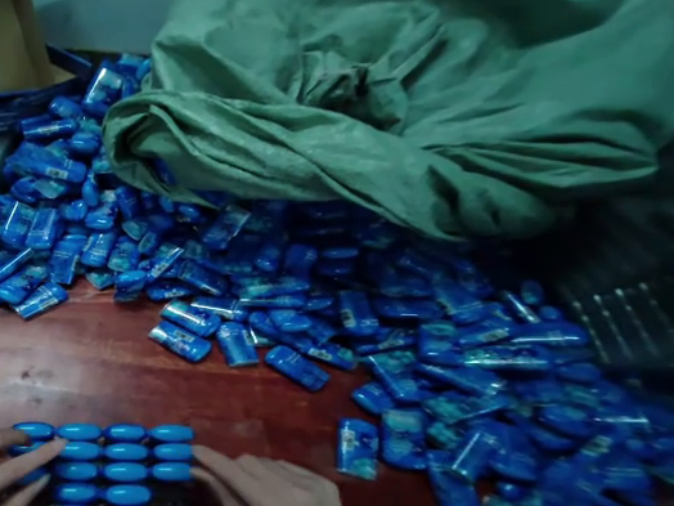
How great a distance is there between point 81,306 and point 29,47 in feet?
1.45

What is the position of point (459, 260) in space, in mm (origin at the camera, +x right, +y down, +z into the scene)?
(122, 15, 604)

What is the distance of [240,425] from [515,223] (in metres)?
0.38

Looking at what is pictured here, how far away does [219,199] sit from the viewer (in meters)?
0.49

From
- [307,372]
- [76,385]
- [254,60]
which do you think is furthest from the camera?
[307,372]

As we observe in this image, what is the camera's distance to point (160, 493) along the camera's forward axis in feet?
1.04

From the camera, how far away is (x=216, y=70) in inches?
16.60

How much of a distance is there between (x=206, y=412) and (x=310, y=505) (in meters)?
0.17

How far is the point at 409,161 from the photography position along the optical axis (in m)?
0.40

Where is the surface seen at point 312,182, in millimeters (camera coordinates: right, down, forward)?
(-19, -77, 391)

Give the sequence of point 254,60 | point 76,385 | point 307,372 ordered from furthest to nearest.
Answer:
1. point 307,372
2. point 254,60
3. point 76,385

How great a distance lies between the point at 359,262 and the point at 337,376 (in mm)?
176

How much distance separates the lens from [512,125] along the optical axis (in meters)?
0.53

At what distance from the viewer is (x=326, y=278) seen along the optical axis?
0.54 metres

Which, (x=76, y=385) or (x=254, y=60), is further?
(x=254, y=60)

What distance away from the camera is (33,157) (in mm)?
398

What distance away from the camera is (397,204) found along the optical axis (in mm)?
414

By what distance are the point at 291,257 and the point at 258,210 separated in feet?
0.28

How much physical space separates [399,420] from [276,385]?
4.82 inches

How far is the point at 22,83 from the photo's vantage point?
0.45 metres

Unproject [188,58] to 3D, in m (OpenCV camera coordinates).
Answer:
(-0.133, -0.253, 0.418)

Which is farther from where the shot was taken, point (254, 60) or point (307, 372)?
point (307, 372)
